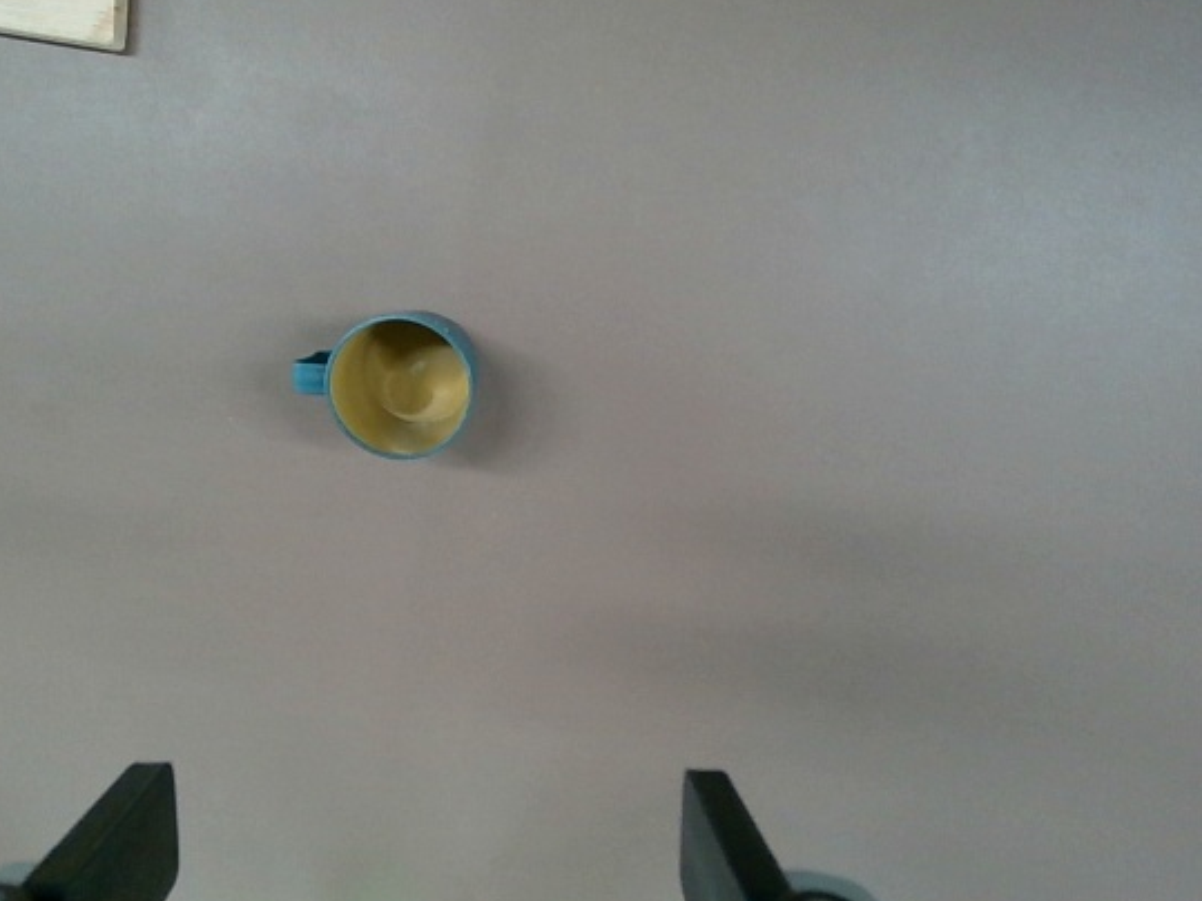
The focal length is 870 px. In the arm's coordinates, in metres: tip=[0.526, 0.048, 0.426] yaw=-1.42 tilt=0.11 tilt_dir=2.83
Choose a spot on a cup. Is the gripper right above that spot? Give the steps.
Cup: at (395, 380)
Where the gripper would land: (503, 425)
Offset right in the image ≈ -0.071 m
Offset up in the image ≈ 0.032 m
Image right, in the arm's axes = (cos(yaw), sin(yaw)) = (cos(-1.42), sin(-1.42)) = (0.150, -0.989)
Image up, in the arm's axes = (-sin(yaw), cos(yaw)) = (0.989, 0.150)
Move = offset right × image right + offset up × image up = -0.071 × (0.150, -0.989) + 0.032 × (0.989, 0.150) = (0.021, 0.075) m
Goal = tip + move = (0.526, 0.048) + (0.021, 0.075) = (0.547, 0.123) m
Distance to move = √(0.021² + 0.075²) = 0.078 m
Lined up (within 0.02 m)? 0.078 ≥ 0.02, so no
